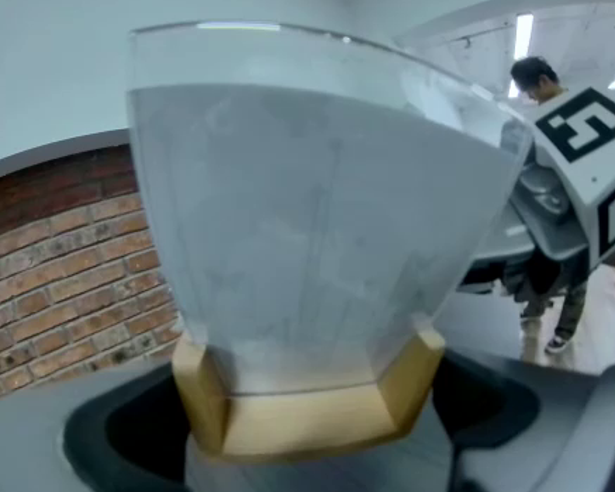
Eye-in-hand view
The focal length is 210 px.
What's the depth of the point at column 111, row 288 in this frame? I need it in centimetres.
Close to 47.4 centimetres.
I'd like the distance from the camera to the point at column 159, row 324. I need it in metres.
Close to 0.564 metres.
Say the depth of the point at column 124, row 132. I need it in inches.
Its depth is about 15.9 inches.
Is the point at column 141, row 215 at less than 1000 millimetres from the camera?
Yep.
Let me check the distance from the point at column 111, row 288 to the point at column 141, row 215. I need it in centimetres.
Around 23.3 centimetres, point to point.
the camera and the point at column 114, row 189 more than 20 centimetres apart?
Yep.
